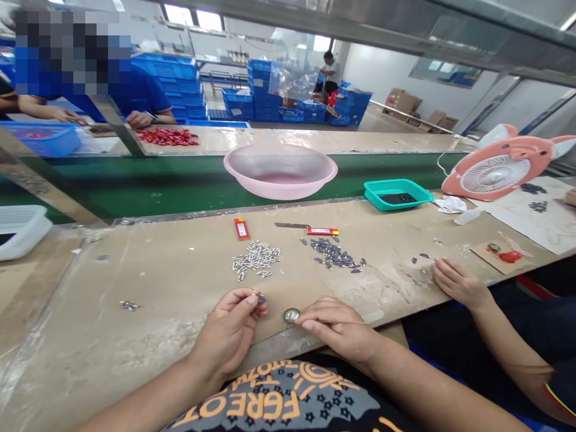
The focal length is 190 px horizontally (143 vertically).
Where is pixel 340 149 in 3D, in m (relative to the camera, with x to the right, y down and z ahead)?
(0.268, -0.441, 0.939)

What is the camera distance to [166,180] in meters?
0.664

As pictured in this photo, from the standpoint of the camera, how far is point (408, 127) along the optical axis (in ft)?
12.320

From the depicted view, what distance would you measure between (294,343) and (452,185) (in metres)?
0.839

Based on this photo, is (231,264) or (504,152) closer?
(231,264)

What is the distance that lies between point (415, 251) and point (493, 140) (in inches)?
20.70

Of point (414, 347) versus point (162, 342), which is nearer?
point (162, 342)

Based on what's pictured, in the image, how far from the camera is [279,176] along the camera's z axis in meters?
0.628

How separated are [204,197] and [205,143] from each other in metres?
0.447

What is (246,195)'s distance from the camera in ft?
1.999

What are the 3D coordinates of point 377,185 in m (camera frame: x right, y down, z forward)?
(0.302, -0.136, 0.607)

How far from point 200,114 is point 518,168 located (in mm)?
2112

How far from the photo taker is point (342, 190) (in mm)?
659

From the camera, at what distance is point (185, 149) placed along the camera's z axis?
2.619 ft

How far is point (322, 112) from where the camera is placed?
2.981 m

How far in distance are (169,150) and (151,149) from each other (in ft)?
0.197

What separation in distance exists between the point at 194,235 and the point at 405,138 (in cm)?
150.3

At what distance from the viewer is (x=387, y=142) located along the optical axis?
43.22 inches

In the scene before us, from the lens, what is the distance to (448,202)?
614 mm

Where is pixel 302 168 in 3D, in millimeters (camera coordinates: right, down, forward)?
(50, -210, 628)

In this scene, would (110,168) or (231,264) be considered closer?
(231,264)

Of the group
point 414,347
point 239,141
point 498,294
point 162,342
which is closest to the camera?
point 162,342

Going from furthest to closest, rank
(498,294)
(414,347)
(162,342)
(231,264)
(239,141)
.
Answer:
(239,141)
(498,294)
(414,347)
(231,264)
(162,342)
